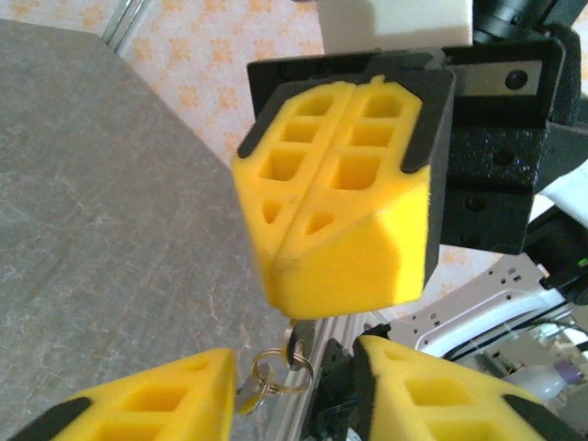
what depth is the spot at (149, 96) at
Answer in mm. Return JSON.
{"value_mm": 739}
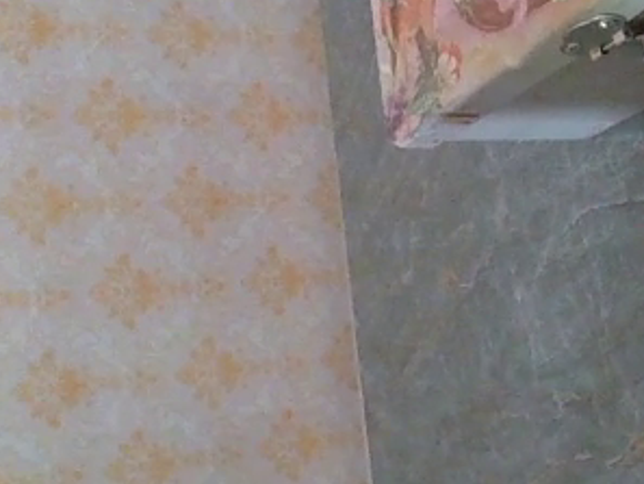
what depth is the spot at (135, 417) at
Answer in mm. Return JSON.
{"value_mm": 691}
